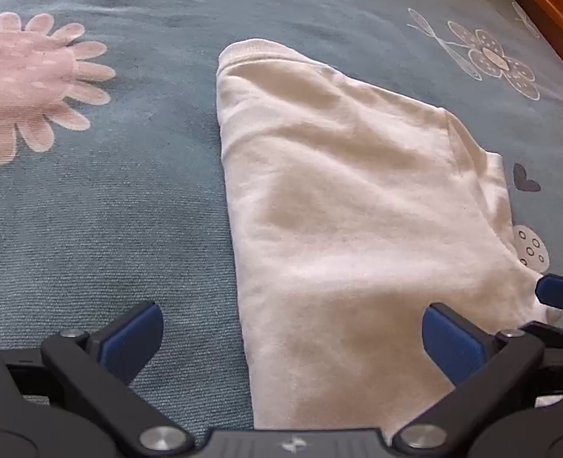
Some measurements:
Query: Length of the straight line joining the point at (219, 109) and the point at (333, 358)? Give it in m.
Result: Somewhere around 0.15 meters.
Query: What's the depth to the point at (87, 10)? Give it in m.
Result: It's about 0.27 meters away.
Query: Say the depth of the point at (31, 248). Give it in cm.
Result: Roughly 18 centimeters from the viewpoint.
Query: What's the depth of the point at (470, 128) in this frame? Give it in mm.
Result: It's about 383 millimeters away.
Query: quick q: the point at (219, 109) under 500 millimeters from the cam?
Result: Yes
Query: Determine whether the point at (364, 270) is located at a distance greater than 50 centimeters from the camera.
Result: No
